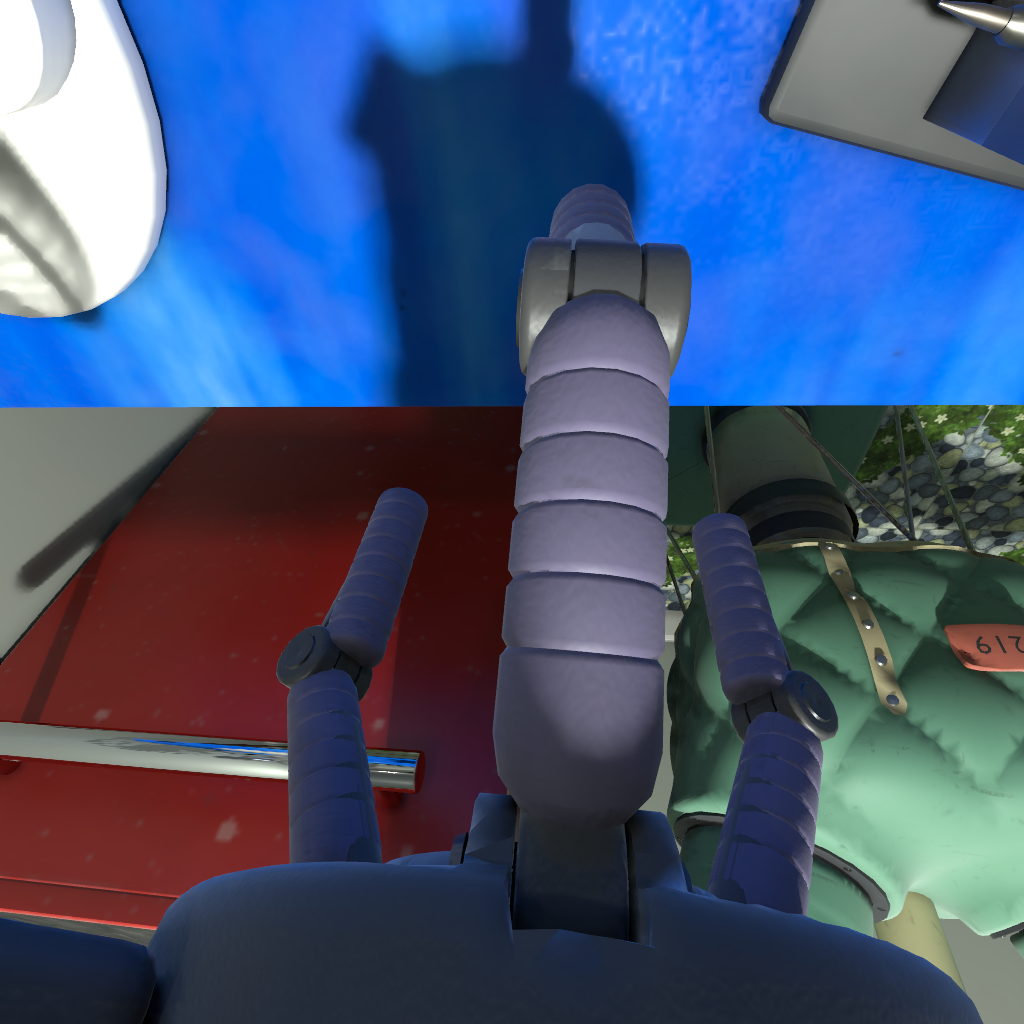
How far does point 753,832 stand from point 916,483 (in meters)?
1.440

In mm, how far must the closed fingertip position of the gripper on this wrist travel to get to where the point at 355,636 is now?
61

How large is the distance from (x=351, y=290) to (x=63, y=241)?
4.90 inches

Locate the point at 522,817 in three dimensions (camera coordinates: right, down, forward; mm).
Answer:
(1, 24, 43)

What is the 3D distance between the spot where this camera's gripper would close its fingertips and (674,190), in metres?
0.165

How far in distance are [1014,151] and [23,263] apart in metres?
0.379

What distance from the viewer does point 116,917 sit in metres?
0.347

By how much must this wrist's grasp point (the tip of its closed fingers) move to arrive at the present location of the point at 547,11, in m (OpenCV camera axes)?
(0.000, -0.163, 0.065)

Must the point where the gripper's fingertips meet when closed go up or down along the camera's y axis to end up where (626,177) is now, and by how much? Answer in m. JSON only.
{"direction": "up", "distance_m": 0.125}

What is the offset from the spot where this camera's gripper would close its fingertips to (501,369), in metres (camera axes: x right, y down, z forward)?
(-0.018, -0.063, 0.166)

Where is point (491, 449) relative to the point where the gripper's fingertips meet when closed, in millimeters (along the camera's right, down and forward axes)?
(-37, -62, 535)

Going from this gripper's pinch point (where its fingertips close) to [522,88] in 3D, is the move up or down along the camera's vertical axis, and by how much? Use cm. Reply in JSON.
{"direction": "up", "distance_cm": 14.8}

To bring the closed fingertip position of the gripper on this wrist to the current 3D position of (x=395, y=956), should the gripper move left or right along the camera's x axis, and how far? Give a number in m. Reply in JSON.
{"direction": "left", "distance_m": 0.020}

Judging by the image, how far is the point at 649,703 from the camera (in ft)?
0.138

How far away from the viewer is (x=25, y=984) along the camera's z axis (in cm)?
3.4

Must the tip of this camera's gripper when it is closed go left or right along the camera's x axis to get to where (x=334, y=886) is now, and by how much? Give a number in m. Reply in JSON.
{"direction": "left", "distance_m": 0.025}

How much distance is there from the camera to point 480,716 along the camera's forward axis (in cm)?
42.5

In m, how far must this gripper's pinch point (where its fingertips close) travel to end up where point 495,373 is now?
0.180

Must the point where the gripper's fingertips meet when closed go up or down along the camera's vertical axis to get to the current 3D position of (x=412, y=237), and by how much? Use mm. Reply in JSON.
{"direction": "up", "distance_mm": 112}

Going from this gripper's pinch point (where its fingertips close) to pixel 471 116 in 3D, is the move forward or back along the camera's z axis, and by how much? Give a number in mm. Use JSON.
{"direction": "forward", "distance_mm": 89}
